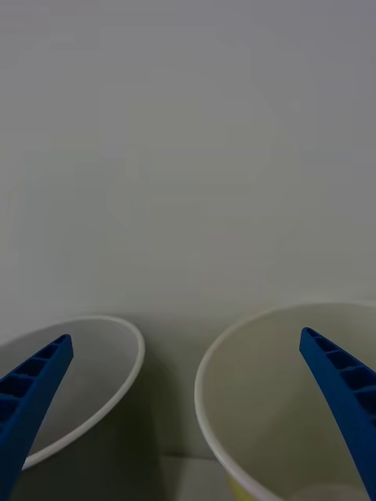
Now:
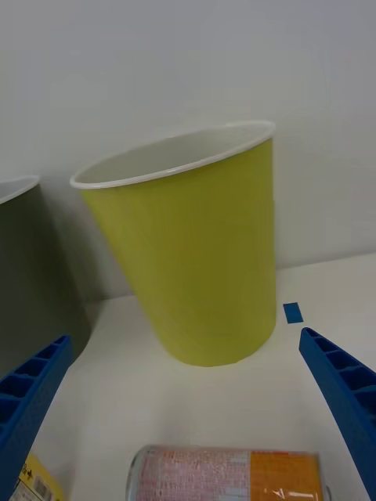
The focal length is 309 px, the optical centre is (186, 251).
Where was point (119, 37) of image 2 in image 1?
[258, 183]
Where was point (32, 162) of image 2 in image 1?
[127, 298]
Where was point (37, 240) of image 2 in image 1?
[127, 427]
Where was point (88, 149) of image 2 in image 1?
[195, 294]
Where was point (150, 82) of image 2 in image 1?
[289, 234]
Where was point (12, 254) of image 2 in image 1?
[97, 458]
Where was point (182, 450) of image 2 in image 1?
out of view
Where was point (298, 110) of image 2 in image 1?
out of view
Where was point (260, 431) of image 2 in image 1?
out of view
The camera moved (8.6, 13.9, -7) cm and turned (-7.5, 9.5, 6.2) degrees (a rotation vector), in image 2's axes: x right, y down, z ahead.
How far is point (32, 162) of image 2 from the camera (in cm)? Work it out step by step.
In image 1: (127, 298)
Lens distortion: small
Corrected for the turn = (127, 298) rotated by (7.5, -9.5, -6.2) degrees = (76, 267)
Parallax in y = 267 - 162 = 105 px
Pixels from centre = 267 - 251 = 16 px
Depth = (focal length × move down - pixels from centre × move ahead) / parallax = (309 × 13.9 - 16 × (-7)) / 105 = (4295.1 - (-112)) / 105 = 4407.1 / 105 = 42.0 cm
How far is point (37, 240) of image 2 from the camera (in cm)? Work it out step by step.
In image 1: (127, 427)
Lens distortion: small
Corrected for the turn = (127, 427) rotated by (7.5, -9.5, -6.2) degrees = (95, 390)
Parallax in y = 390 - 240 = 150 px
Pixels from centre = 390 - 251 = 139 px
Depth = (focal length × move down - pixels from centre × move ahead) / parallax = (309 × 13.9 - 139 × (-7)) / 150 = (4295.1 - (-973)) / 150 = 5268.1 / 150 = 35.1 cm
